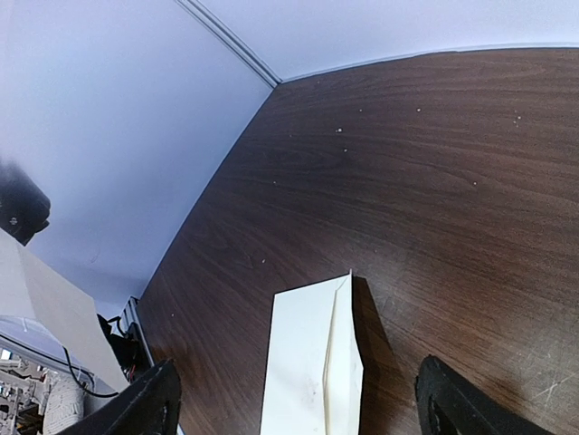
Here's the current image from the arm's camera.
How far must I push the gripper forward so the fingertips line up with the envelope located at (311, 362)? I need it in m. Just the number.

0.146

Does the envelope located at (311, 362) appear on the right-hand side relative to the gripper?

yes

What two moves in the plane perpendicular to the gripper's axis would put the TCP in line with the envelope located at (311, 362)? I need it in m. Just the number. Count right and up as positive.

(0.016, -0.169)

